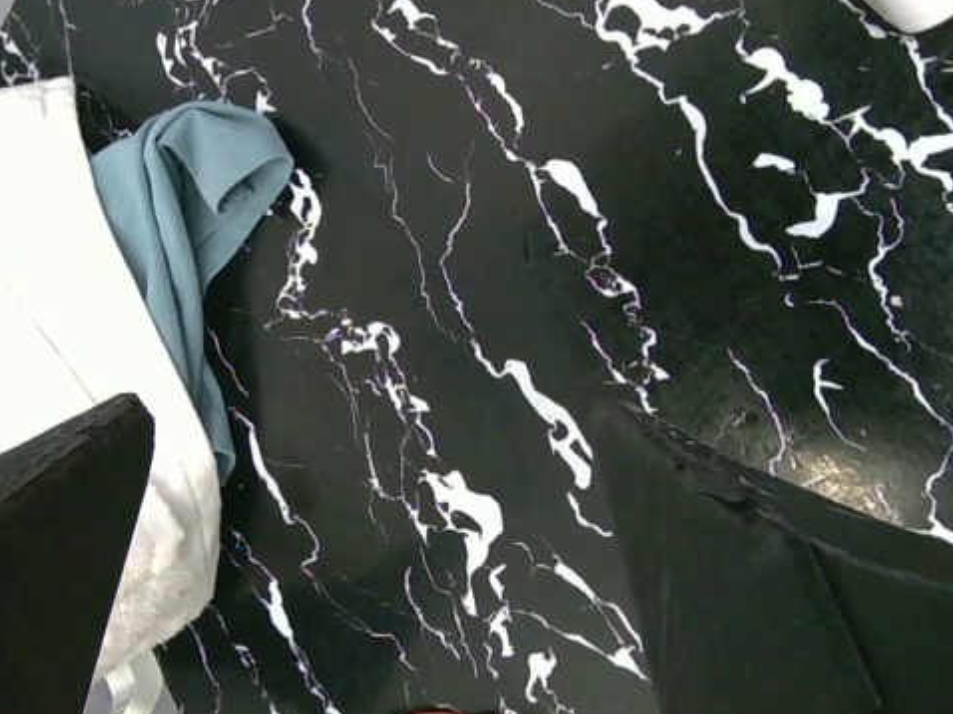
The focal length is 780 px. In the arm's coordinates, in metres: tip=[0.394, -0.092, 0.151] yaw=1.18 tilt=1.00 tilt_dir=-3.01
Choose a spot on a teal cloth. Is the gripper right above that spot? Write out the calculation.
Teal cloth: at (186, 186)
Where the gripper would land: (629, 364)
Error right in the picture ≈ -0.216 m
Error up in the picture ≈ 0.072 m
Picture right, in the arm's axes = (cos(yaw), sin(yaw)) = (cos(1.18), sin(1.18)) = (0.381, 0.925)
Picture up, in the arm's axes = (-sin(yaw), cos(yaw)) = (-0.925, 0.381)
Move = error right × picture right + error up × picture up = -0.216 × (0.381, 0.925) + 0.072 × (-0.925, 0.381) = (-0.149, -0.172) m
Goal = tip + move = (0.394, -0.092) + (-0.149, -0.172) = (0.245, -0.264) m
Distance to move = √((-0.149)² + (-0.172)²) = 0.228 m
Lined up (within 0.02 m)? 0.228 ≥ 0.02, so no
